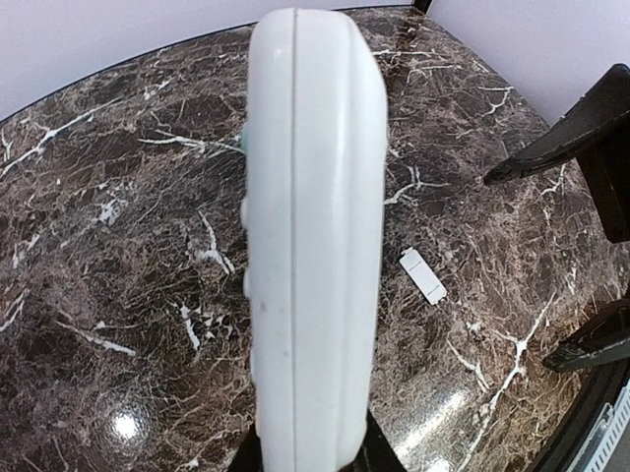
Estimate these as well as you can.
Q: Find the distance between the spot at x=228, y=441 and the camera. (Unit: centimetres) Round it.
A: It's 23 cm away.
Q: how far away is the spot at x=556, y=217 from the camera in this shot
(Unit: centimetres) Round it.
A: Somewhere near 40 cm.
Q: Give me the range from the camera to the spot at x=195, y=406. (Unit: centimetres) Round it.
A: Roughly 24 cm.
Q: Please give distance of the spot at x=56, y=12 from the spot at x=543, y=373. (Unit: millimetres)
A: The distance is about 740 mm.
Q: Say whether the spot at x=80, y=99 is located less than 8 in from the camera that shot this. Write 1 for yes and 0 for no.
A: 0
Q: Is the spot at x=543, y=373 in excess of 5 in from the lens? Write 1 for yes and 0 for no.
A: 1
